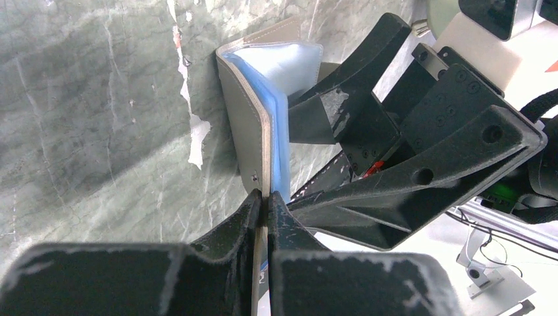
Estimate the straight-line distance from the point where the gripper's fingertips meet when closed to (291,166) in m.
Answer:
0.15

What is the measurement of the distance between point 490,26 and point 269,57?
125 millimetres

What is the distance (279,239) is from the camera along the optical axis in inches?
3.27

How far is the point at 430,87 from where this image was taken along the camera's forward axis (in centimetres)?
18.1

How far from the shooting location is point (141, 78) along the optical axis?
13.6 cm

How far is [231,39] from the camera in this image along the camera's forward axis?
171mm

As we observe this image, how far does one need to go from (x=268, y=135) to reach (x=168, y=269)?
0.327 ft

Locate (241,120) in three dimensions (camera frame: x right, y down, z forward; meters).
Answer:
(-0.021, -0.023, 0.165)

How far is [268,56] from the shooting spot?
18.4 cm

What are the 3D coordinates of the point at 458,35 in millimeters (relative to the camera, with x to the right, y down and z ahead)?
(107, -74, 167)

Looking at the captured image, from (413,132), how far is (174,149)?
145 mm

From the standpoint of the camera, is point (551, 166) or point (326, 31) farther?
point (326, 31)

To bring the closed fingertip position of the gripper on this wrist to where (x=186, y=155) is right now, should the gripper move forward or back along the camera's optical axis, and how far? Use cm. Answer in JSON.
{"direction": "forward", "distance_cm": 2.8}

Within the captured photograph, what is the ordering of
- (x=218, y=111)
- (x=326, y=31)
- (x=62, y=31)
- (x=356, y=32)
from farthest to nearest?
(x=356, y=32), (x=326, y=31), (x=218, y=111), (x=62, y=31)

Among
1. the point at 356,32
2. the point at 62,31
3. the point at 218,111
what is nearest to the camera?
the point at 62,31

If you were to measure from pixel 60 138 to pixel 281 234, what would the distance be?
10.3 cm

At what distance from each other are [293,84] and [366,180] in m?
0.09

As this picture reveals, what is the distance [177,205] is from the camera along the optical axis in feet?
0.61

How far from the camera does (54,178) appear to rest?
12.2cm

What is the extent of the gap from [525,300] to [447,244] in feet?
1.17

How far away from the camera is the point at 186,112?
16.5 centimetres

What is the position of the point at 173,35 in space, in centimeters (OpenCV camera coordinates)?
(-5.2, -6.2, 14.1)

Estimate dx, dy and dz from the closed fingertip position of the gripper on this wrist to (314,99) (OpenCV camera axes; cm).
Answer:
(3.0, -5.8, 4.4)

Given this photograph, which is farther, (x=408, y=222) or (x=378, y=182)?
(x=408, y=222)

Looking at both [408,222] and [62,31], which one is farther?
[408,222]

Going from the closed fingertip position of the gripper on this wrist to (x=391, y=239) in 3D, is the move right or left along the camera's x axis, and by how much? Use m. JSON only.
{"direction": "right", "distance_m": 0.077}

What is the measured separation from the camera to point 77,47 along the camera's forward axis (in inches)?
4.38
